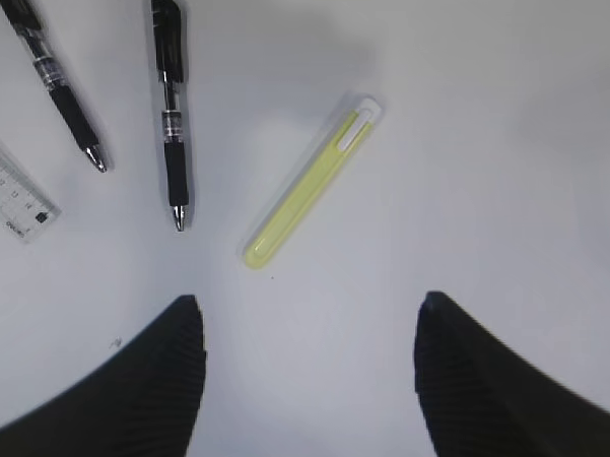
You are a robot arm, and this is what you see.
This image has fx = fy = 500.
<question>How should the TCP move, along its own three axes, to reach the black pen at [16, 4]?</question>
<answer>left: 6.4 inches, up: 2.3 inches, forward: 8.5 inches</answer>
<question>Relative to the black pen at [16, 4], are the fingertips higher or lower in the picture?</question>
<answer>lower</answer>
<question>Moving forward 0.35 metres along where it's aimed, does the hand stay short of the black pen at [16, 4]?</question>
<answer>no</answer>
